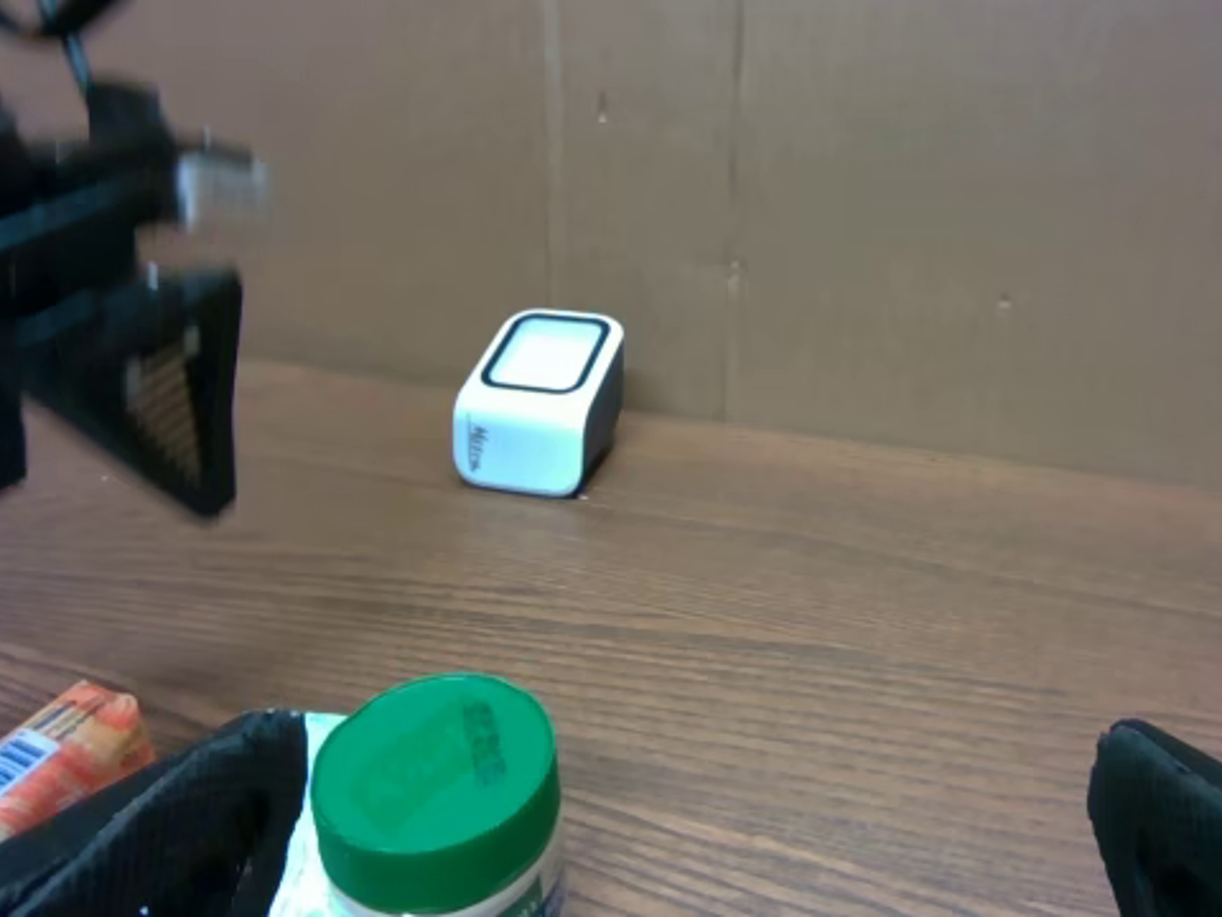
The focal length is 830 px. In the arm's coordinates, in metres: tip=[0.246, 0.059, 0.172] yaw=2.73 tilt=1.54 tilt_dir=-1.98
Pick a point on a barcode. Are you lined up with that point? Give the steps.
Barcode: at (21, 752)
Going straight down, the gripper lands: below the image
Error right in the image ≈ -0.214 m
Error up in the image ≈ 0.120 m
Image right, in the arm's axes = (cos(yaw), sin(yaw)) = (cos(2.73), sin(2.73)) = (-0.916, 0.400)
Image up, in the arm's axes = (-sin(yaw), cos(yaw)) = (-0.400, -0.916)
Move = error right × image right + error up × image up = -0.214 × (-0.916, 0.400) + 0.120 × (-0.400, -0.916) = (0.148, -0.196) m
New position = tip + move = (0.246, 0.059) + (0.148, -0.196) = (0.394, -0.137) m
Distance to move = √(0.148² + (-0.196)²) = 0.246 m
Lined up (within 0.02 m)? 0.246 ≥ 0.02, so no
